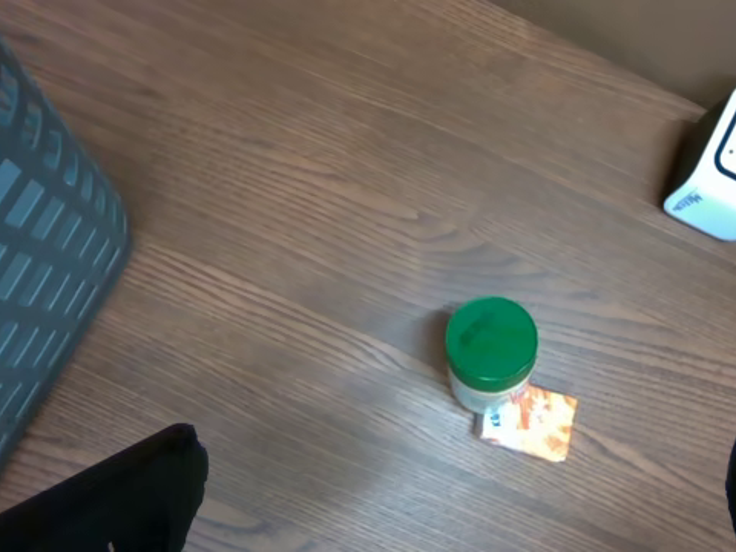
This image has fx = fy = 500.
What depth would a depth sensor at the camera report for the orange packet at <526, 423>?
About 40.5 cm.
Report the depth value at the green-lidded jar at <492, 331>.
About 35.5 cm.
Hey, how wide's the green-lidded jar at <492, 331>?
About 6.1 cm.
